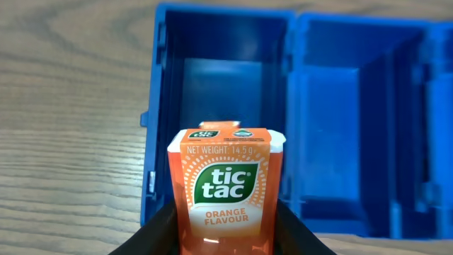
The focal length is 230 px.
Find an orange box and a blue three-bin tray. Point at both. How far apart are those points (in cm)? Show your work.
Orange box: at (225, 160), depth: about 7.1 cm
Blue three-bin tray: at (337, 80), depth: about 23.4 cm
Difference in the image plane: about 13.1 cm
Depth difference = 23.4 - 7.1 = 16.3 cm
Distance = sqrt(difference in the image plane^2 + depth difference^2) = sqrt(13.1^2 + 16.3^2) = 20.9 cm
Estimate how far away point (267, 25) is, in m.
0.164
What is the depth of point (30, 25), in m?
0.238
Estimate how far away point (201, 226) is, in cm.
7.8
